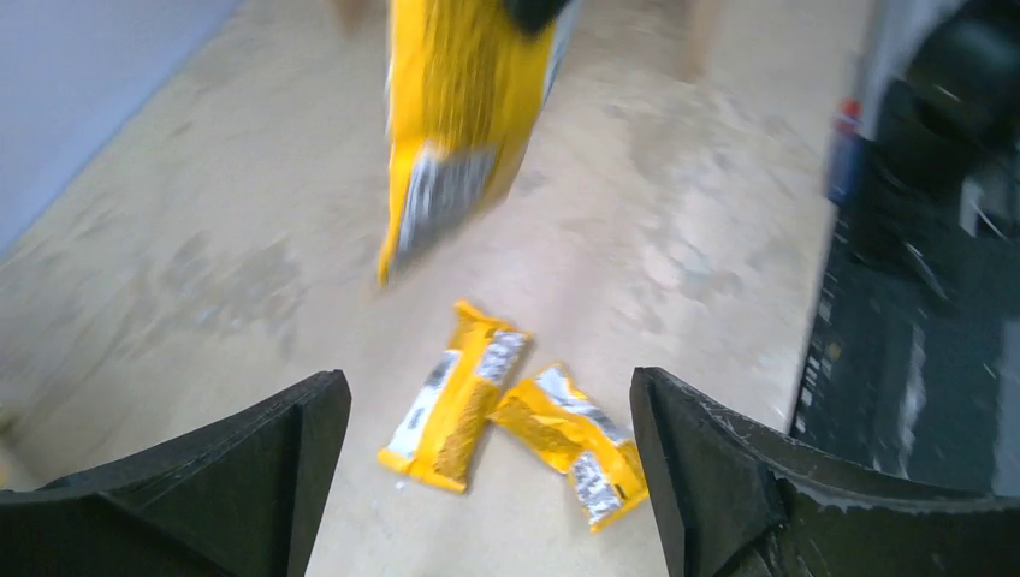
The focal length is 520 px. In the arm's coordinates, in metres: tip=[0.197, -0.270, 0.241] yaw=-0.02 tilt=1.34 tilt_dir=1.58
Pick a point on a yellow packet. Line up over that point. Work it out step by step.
Yellow packet: pixel (430, 450)
Spot straight below the gripper: (548, 494)
Error right in the picture ≈ -0.078 m
Error up in the picture ≈ 0.027 m
Picture right, in the arm's axes = (cos(yaw), sin(yaw)) = (cos(-0.02), sin(-0.02)) = (1.000, -0.020)
Picture up, in the arm's axes = (-sin(yaw), cos(yaw)) = (0.020, 1.000)
Move = error right × picture right + error up × picture up = -0.078 × (1.000, -0.020) + 0.027 × (0.020, 1.000) = (-0.077, 0.029) m
Target = tip + move = (0.197, -0.270) + (-0.077, 0.029) = (0.120, -0.241) m
Distance to move = √((-0.077)² + 0.029²) = 0.082 m
Lined up already (within 0.02 m)? 0.082 ≥ 0.02, so no
